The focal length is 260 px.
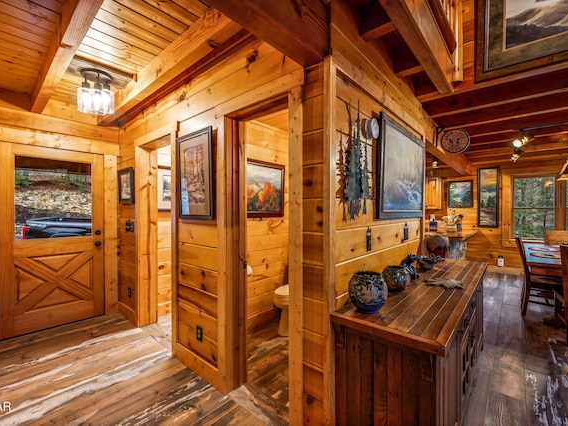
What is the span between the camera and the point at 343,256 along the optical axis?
1533 millimetres

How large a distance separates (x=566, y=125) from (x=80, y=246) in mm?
6325

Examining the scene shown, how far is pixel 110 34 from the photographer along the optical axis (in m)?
1.92

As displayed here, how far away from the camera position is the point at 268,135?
306 centimetres

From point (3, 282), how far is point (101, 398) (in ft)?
6.10

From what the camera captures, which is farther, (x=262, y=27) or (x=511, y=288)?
(x=511, y=288)

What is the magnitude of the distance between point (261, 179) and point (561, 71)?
9.50ft

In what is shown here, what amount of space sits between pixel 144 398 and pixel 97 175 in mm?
2617

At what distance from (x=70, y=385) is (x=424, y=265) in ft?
9.75

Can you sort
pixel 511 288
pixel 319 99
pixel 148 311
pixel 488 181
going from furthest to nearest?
pixel 488 181 > pixel 511 288 > pixel 148 311 > pixel 319 99

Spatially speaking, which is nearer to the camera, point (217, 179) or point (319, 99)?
point (319, 99)

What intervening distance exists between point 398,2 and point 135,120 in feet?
9.53

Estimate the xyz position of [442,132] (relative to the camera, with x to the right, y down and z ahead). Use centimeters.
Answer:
(201, -102, 334)

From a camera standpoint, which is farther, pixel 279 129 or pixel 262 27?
pixel 279 129

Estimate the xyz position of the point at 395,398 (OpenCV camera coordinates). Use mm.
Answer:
(531, 883, 1254)

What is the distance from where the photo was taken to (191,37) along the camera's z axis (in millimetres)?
1846

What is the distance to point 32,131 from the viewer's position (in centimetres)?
288

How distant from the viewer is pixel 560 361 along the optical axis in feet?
7.51

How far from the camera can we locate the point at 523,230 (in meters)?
5.78

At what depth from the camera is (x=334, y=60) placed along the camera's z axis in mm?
1397

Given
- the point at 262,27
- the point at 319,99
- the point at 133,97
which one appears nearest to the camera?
the point at 262,27

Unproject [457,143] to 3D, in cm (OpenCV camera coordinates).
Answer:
(210, -84, 318)

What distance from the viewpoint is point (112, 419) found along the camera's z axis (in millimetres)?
1709
